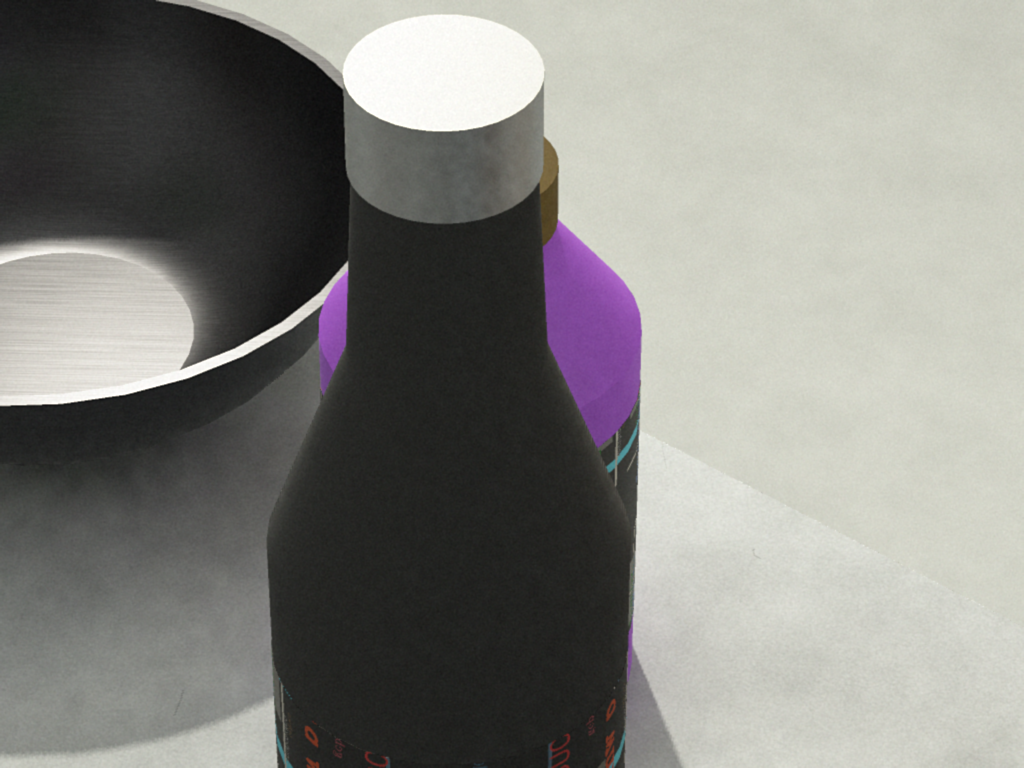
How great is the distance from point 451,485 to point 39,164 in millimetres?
343

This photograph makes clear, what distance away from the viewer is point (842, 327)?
1873 millimetres

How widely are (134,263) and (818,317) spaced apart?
99.8 centimetres

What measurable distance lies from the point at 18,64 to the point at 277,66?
65 millimetres

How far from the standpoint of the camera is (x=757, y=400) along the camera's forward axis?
1.83 m

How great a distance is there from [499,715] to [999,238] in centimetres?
133.3

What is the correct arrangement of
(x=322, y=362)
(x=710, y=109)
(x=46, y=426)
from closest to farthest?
(x=322, y=362)
(x=46, y=426)
(x=710, y=109)

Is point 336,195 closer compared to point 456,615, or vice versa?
point 456,615

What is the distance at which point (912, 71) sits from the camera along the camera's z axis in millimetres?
2037

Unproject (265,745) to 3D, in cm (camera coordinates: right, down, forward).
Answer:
(-5.0, 7.4, 79.3)

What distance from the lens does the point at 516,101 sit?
0.57 meters

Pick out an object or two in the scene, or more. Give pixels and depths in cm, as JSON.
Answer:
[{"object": "bottle", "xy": [448, 450], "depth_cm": 60.1}]

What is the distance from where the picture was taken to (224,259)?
90.6cm

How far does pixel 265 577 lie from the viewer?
832mm

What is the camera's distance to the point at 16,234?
91.7cm

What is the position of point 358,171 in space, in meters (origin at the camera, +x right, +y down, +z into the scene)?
(-0.023, -0.032, 0.579)

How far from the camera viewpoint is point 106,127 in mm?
924

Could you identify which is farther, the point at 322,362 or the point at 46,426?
the point at 46,426
